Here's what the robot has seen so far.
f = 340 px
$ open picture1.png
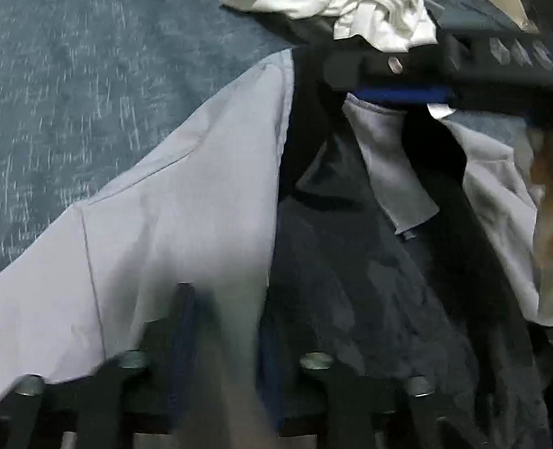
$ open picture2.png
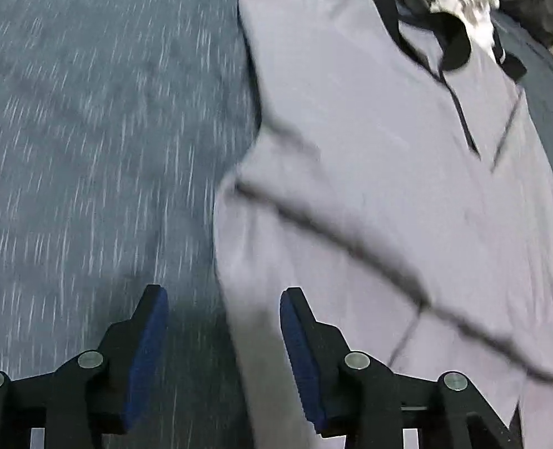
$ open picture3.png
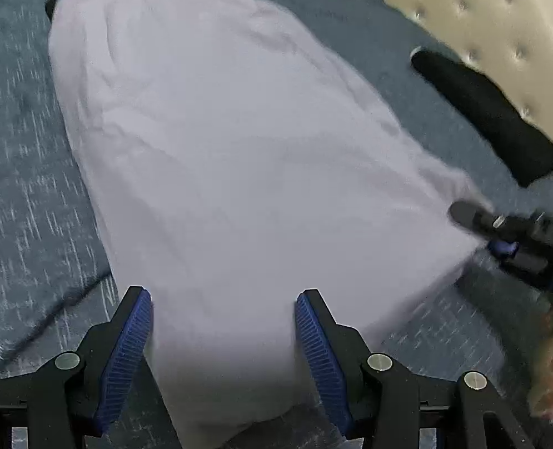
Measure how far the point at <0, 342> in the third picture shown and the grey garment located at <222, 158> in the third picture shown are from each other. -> 14.2 cm
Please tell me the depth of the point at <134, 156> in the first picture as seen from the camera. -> 19.7 cm
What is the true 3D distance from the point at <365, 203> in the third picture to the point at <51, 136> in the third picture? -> 19.9 cm
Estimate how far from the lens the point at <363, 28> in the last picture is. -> 60.2 cm
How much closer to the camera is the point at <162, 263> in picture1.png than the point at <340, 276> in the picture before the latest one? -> 5.1 cm
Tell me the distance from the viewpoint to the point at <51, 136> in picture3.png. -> 18.3 cm
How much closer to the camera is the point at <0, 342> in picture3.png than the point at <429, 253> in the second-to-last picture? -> 10.9 cm
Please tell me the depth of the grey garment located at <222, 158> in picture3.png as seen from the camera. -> 15.3 cm
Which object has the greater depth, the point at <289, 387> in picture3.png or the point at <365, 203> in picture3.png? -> The point at <365, 203> in picture3.png
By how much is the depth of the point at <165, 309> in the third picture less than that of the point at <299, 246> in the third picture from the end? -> 7.9 cm
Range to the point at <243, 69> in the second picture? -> 23.3 cm
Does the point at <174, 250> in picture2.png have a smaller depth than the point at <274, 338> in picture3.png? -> No
